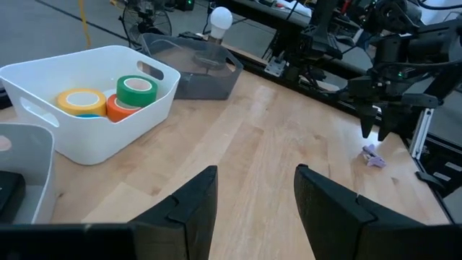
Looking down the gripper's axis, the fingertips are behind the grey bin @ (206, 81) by 37.9 centimetres.
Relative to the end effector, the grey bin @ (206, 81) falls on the left.
